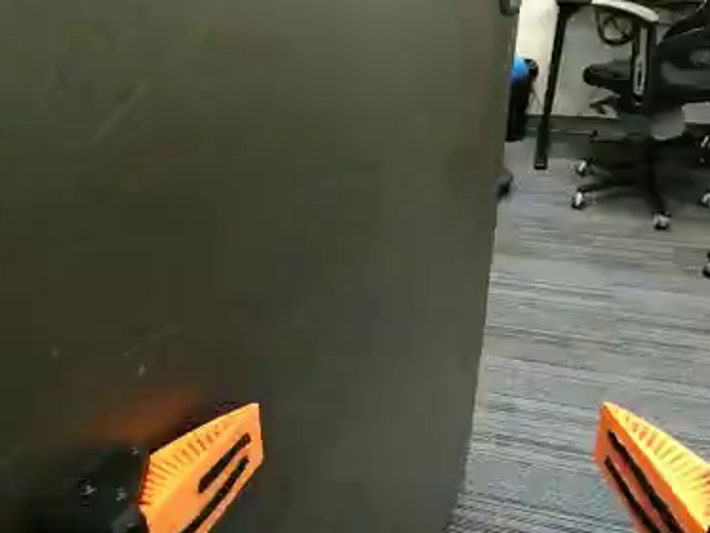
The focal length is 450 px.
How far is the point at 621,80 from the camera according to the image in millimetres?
1799

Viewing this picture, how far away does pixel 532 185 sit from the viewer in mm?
2266

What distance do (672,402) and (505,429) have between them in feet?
1.601

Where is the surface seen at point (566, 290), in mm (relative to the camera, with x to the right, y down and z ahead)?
(770, 83, 1571)

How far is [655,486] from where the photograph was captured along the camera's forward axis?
120 millimetres

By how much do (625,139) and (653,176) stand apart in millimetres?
590

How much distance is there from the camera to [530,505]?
0.953 meters

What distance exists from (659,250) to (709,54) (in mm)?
738

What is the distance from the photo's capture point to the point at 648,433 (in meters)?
0.135

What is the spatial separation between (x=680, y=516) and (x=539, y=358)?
131.8 centimetres

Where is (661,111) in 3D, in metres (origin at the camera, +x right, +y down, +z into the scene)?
(1.294, -0.660, 1.836)

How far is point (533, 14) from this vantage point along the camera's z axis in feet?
8.371

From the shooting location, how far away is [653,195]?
6.382 ft

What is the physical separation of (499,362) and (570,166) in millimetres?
1563

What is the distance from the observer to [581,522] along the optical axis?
0.902 metres

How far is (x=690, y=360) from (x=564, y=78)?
6.613ft

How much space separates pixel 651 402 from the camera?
3.715ft

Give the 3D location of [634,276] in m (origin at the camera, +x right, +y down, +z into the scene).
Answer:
(1.053, 0.034, 1.592)
